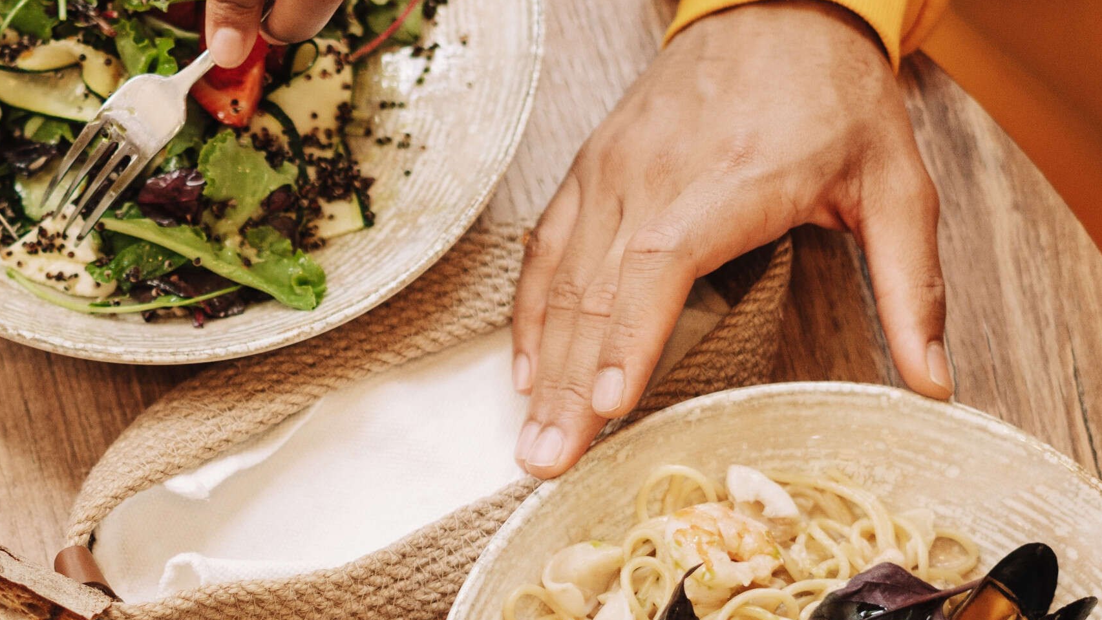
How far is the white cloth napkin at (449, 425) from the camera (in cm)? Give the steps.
Opposite edges: (114, 593), (713, 289)
Actual size ≈ 22.7 cm
Size in the image = √((713 − 114)² + (593 − 289)²) = 672 px
Focal length ≈ 2320 px
Depth = focal length × actual size ÷ size in the image = 2320 × 22.7 ÷ 672 = 78.4 cm
